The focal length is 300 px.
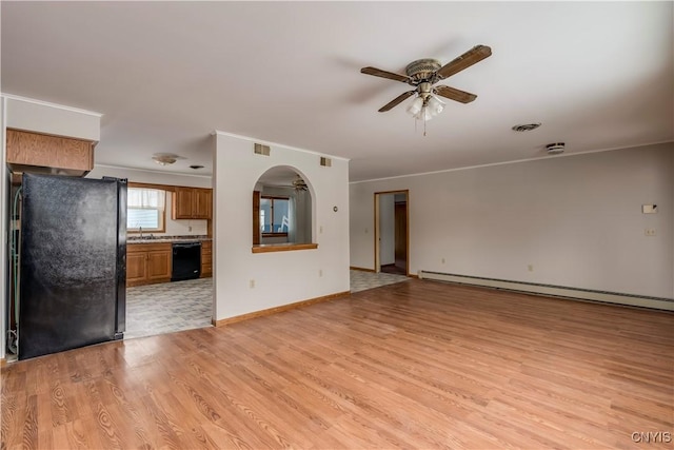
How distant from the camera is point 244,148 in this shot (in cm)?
408

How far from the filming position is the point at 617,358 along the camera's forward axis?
281 centimetres

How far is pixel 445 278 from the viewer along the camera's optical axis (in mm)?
6609

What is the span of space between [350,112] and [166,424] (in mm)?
2971

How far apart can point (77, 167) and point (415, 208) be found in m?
6.06

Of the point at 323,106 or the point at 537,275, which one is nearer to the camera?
the point at 323,106

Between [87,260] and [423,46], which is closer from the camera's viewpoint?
[423,46]

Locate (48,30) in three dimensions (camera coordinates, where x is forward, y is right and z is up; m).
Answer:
(1.81, -1.71, 1.16)

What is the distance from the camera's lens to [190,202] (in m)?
7.17

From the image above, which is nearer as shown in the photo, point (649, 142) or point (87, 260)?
point (87, 260)

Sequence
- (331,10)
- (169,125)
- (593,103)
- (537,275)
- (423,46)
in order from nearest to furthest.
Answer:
(331,10)
(423,46)
(593,103)
(169,125)
(537,275)

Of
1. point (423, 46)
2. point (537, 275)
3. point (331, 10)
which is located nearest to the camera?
point (331, 10)

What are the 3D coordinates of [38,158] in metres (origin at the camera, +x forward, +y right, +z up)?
(2.87, -2.82, 0.63)

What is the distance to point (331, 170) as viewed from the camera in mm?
5289

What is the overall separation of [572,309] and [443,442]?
393 centimetres

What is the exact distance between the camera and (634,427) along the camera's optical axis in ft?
6.16

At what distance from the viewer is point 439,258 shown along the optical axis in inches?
267

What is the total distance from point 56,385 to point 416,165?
5890 millimetres

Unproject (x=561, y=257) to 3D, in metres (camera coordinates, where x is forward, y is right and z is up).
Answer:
(5.24, 3.88, -0.56)

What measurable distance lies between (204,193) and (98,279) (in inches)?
175

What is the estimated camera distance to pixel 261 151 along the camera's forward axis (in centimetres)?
424

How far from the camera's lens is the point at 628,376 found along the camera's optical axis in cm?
247

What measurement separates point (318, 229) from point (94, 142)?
3.08 m
